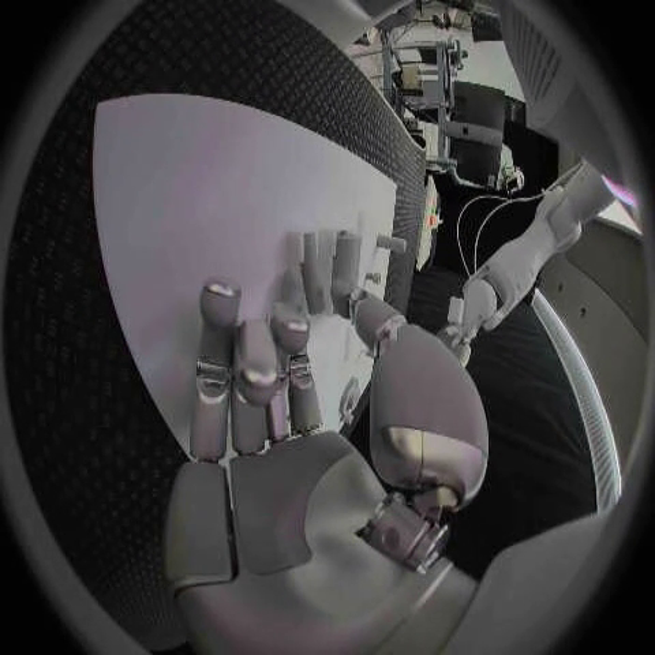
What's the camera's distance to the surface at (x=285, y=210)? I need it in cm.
12 centimetres

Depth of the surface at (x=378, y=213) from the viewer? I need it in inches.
10 inches

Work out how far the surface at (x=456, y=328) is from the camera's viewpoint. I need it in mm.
355 millimetres

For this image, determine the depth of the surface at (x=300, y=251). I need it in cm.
14 centimetres

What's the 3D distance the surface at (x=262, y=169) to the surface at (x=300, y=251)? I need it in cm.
6 centimetres

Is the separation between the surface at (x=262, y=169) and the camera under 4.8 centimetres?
no

